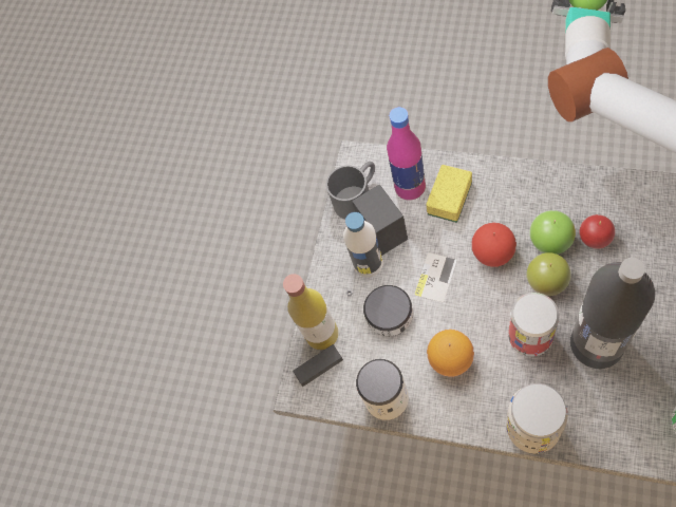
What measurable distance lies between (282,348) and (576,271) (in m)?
0.93

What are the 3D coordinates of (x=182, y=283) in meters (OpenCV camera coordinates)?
(-0.441, 0.085, 2.106)

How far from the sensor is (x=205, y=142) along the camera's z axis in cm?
230.5

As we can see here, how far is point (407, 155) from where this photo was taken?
4.122 feet

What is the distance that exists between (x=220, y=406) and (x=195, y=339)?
0.20 meters

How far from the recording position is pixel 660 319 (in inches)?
47.69

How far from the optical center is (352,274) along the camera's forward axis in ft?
4.41

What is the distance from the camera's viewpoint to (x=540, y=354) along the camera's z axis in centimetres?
121.3

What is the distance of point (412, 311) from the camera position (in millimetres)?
1270

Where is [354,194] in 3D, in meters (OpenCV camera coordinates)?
(0.031, -0.112, 1.408)

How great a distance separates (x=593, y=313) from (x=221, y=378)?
118.0 cm

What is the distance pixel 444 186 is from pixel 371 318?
28.3cm

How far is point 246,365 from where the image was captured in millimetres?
1968

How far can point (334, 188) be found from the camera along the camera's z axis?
138.9cm

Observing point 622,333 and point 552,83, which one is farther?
point 552,83

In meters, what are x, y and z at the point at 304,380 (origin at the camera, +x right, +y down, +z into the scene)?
(-0.056, 0.216, 1.255)

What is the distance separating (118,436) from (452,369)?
3.655ft

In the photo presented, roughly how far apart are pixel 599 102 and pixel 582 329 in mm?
361

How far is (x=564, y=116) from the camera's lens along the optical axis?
122.9 cm
